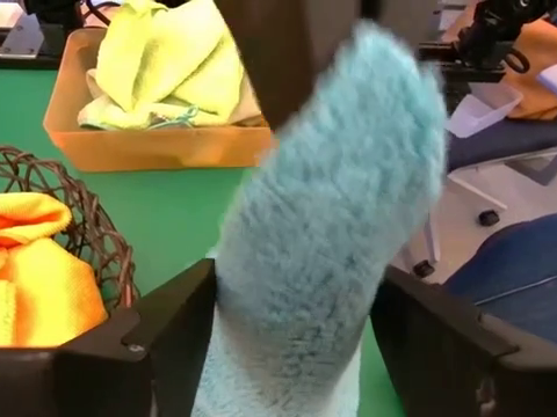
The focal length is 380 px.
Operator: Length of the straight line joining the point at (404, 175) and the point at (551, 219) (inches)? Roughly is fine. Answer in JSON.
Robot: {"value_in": 26}
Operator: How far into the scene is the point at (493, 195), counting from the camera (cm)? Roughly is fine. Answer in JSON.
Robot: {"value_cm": 153}
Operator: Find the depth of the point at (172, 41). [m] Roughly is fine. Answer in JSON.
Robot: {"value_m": 0.39}
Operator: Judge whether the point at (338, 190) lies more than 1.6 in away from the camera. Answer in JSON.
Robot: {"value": true}
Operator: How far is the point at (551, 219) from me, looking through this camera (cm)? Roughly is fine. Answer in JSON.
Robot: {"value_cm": 61}
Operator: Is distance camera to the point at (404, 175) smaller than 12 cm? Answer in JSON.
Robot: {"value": true}
